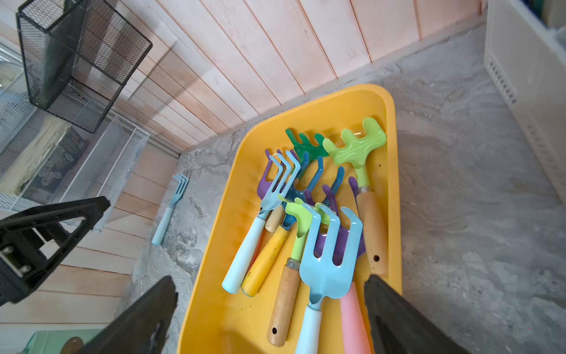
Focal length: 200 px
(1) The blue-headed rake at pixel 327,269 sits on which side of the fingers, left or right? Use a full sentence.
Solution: To grasp the blue-headed rake at pixel 327,269, the jaws have to slide right.
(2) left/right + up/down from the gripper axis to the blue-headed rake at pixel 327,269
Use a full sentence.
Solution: To center the blue-headed rake at pixel 327,269 on the tool axis, the gripper moves 59 millimetres to the right and 93 millimetres down.
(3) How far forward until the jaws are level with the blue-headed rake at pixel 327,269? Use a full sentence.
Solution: Along where the gripper points, the separation between its tips and the blue-headed rake at pixel 327,269 is 87 millimetres.
